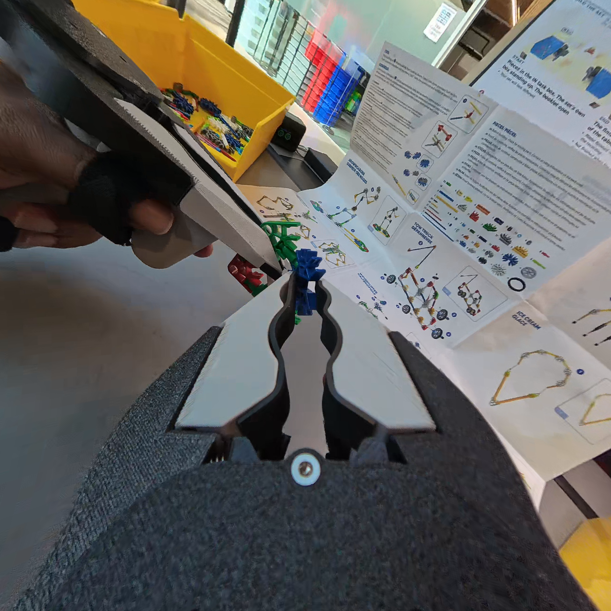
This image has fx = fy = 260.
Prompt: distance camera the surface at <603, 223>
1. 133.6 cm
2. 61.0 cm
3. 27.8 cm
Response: 3.

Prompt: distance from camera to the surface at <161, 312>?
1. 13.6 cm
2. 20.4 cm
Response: 2.

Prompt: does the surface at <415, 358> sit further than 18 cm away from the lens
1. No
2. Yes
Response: 1.

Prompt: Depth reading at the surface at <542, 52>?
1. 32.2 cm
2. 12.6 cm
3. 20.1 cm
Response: 1.

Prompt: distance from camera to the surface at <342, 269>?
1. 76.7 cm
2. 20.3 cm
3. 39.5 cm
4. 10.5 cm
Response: 3.

